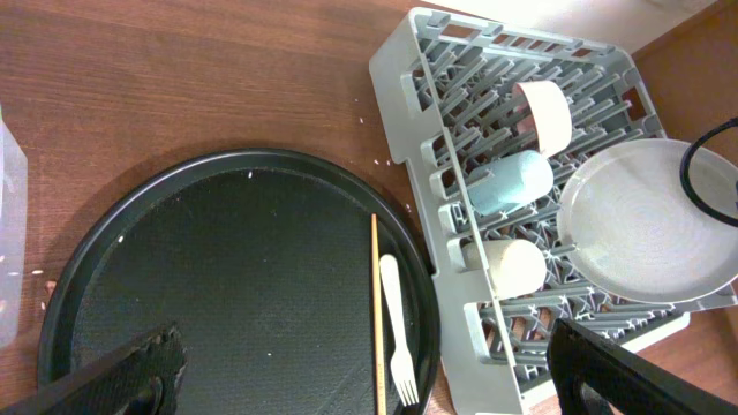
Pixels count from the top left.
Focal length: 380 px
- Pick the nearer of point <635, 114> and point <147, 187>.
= point <147, 187>
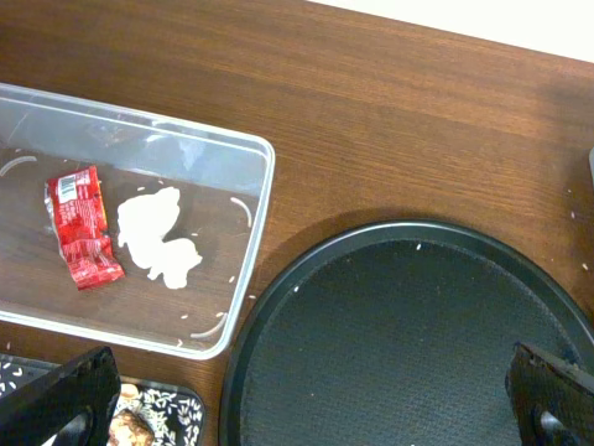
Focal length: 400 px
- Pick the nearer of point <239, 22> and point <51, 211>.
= point <51, 211>
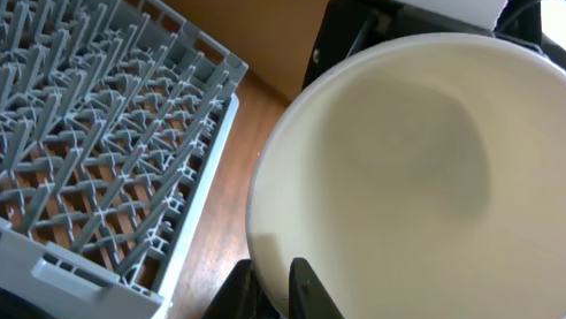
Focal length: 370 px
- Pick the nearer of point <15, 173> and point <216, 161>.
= point <15, 173>
